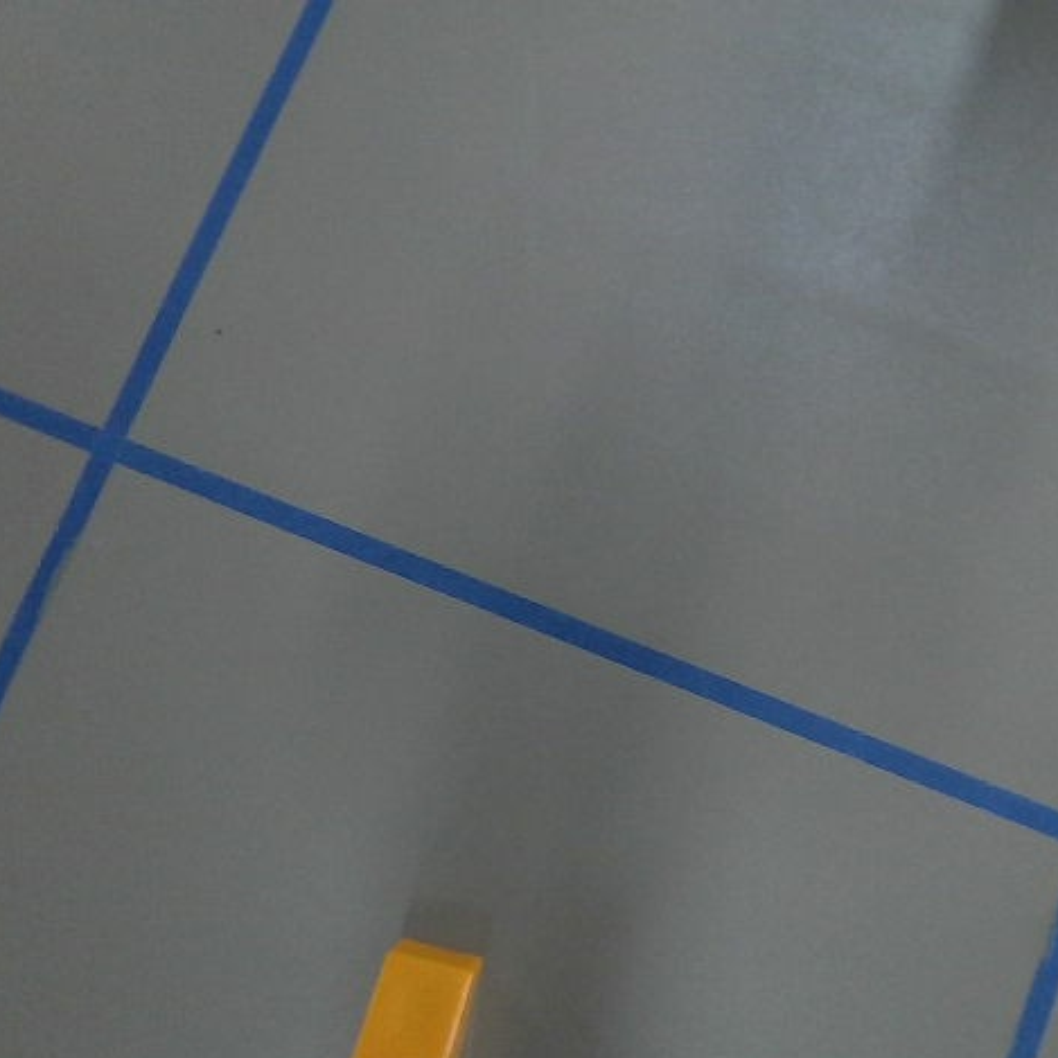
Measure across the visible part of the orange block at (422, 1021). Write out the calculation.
Real span ≈ 3.3 cm
Edges: (368, 1007), (464, 1032)
Span in pixels = sqrt((464 - 368)^2 + (1032 - 1007)^2) = 99 px
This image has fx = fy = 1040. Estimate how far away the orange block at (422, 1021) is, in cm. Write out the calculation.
Distance from the camera = focal length * real span / span in pixels = 1040 * 3.3 / 99 = 34.7 cm
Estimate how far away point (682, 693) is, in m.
0.390
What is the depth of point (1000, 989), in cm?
37.8
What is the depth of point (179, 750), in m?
0.386
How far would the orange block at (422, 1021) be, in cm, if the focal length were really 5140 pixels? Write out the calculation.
Distance from the camera = focal length * real span / span in pixels = 5140 * 3.3 / 99 = 171.3 cm
